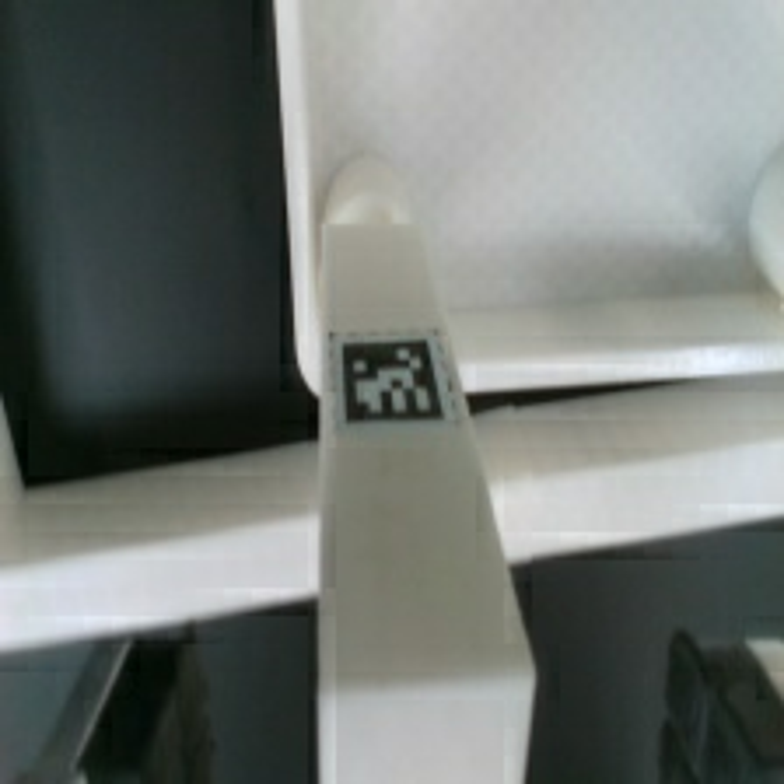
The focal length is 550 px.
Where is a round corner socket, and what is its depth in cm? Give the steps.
Pixel: (365, 190)
Endpoints: (330, 190), (404, 190)
Apparent span = 404 − 330 = 74 px
True span ≈ 2.6 cm
Distance = focal length × true span ÷ apparent span = 550 × 2.6 ÷ 74 = 19.3 cm
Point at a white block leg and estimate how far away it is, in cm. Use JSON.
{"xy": [425, 666], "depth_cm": 7.9}
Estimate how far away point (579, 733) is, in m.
0.28
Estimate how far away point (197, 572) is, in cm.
20.6
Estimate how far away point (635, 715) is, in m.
0.28
